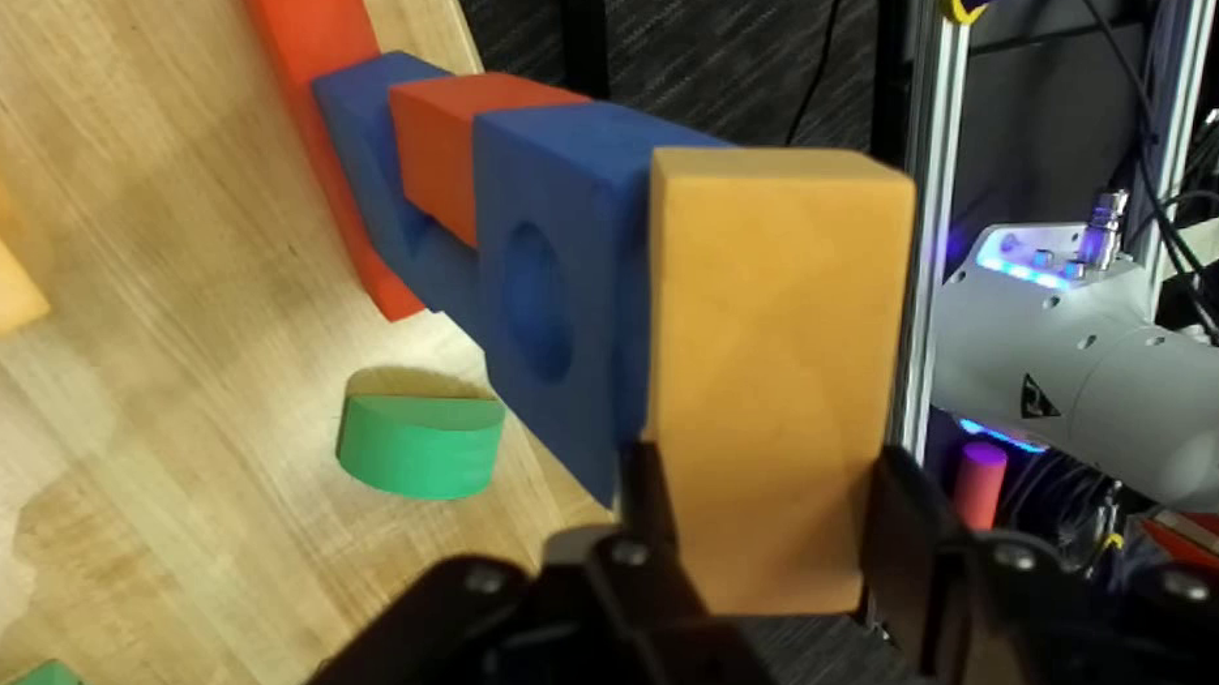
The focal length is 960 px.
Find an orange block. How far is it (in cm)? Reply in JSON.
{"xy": [437, 106], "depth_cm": 26.1}
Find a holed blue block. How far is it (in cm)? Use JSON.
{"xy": [565, 154], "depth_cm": 19.7}
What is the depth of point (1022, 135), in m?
0.752
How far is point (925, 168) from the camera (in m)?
0.698
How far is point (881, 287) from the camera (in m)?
0.163
